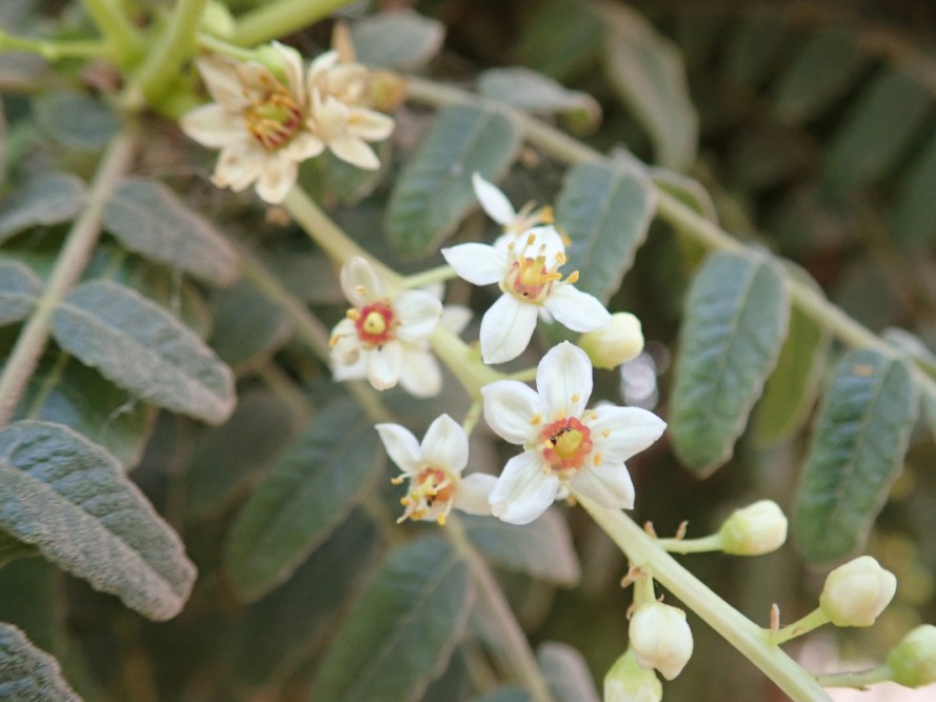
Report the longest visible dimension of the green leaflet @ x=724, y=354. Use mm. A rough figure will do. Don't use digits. Twenty-one millimetres
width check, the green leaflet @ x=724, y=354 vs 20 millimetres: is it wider Nope
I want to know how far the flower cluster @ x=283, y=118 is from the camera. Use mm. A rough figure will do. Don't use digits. One hundred seven millimetres
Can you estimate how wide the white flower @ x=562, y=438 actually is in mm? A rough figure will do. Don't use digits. Twelve millimetres
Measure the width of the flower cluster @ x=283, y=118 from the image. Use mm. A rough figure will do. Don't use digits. Eighteen millimetres
